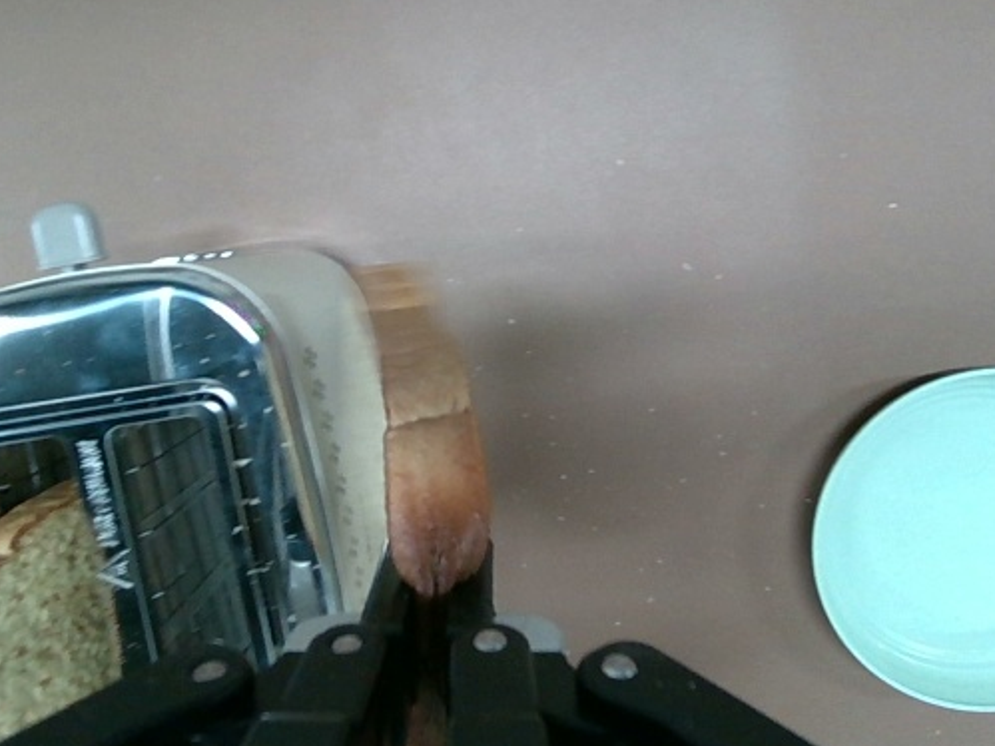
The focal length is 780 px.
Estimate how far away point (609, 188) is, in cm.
44.2
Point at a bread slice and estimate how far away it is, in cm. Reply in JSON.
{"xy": [6, 635], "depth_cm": 26.2}
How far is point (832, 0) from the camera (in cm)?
42.7
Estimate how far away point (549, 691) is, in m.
0.112
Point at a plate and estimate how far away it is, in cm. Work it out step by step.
Pixel: (964, 541)
Edge pixels: (965, 372), (965, 709)
Apparent size = 709 − 372 = 337 px
Real size ≈ 19.5 cm
Distance from the camera = focal length × real size ÷ apparent size = 780 × 19.5 ÷ 337 = 45.1 cm
